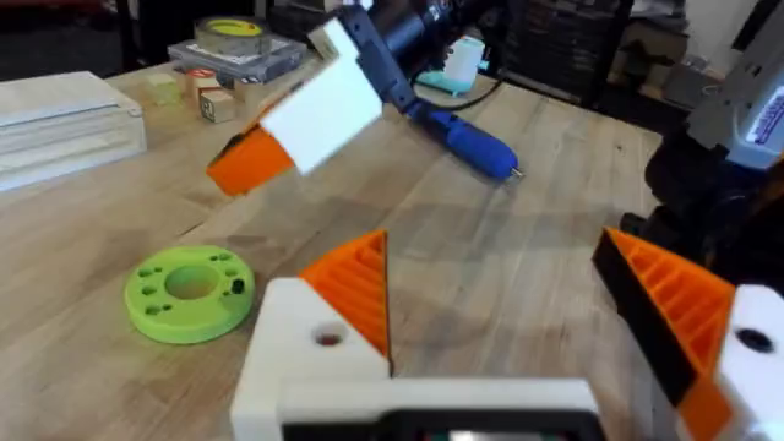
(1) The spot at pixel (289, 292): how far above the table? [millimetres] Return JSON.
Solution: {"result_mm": 190}
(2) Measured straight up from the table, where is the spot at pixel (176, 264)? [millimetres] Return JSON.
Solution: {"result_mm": 19}
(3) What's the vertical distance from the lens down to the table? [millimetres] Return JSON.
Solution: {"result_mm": 278}
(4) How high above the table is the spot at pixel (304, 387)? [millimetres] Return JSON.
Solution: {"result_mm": 201}
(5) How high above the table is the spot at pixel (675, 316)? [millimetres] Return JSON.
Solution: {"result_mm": 200}
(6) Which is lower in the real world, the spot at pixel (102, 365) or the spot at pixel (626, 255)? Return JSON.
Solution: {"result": "spot at pixel (102, 365)"}
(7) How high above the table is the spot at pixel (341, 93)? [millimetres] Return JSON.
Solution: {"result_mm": 181}
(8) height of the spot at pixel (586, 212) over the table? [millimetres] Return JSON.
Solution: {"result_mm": 0}
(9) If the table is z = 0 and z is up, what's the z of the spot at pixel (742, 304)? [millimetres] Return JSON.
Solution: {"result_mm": 208}
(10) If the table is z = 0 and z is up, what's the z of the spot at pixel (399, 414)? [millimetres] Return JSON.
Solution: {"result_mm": 204}
